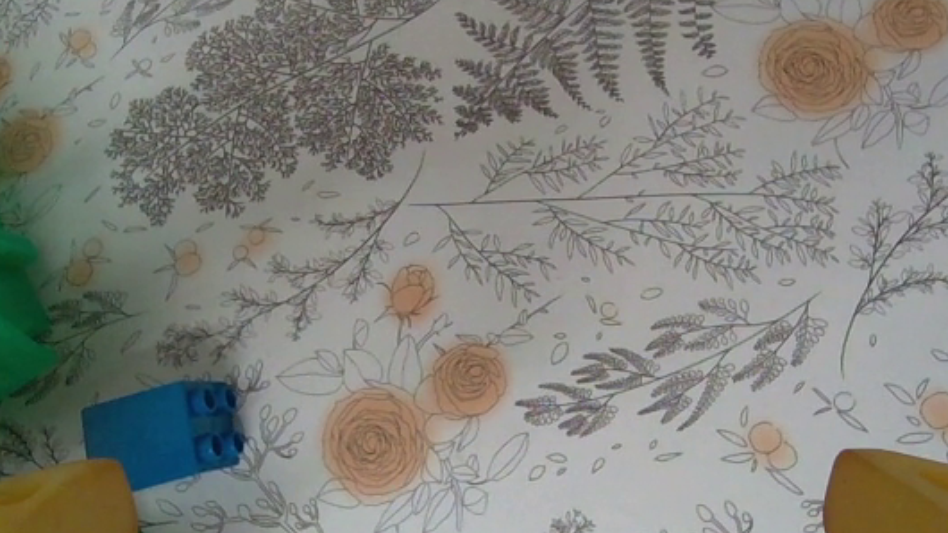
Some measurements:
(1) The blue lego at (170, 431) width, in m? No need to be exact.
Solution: 0.03 m
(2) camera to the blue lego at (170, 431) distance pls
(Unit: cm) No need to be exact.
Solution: 23 cm
